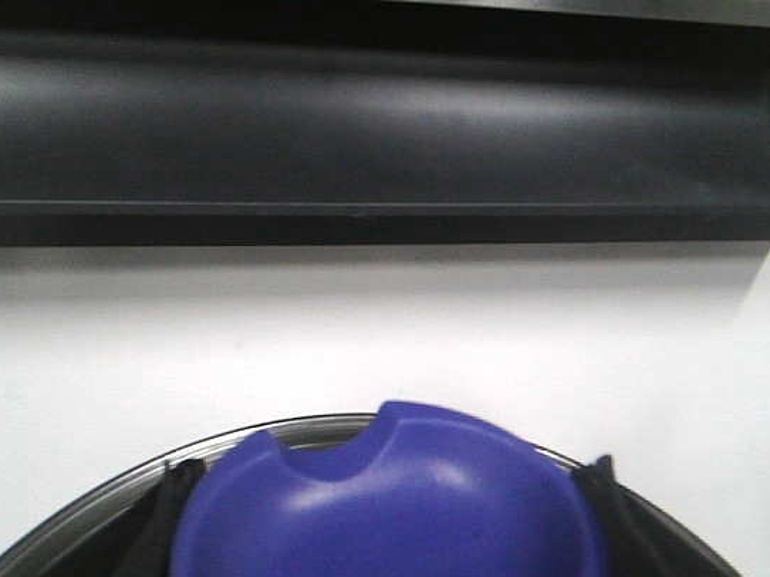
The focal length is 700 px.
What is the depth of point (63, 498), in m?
0.428
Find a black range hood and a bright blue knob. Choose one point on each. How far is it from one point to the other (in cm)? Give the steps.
Black range hood: at (412, 121), depth ≈ 38.9 cm
Bright blue knob: at (425, 550), depth ≈ 9.7 cm
Offset in the image plane ≈ 13.9 cm
Depth offset = 38.9 − 9.7 = 29.2 cm
Straight-line distance = √(offset in the image plane² + depth offset²) = √(13.9² + 29.2²) = 32.3 cm
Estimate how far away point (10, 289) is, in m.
0.391
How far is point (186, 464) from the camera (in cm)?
10.4
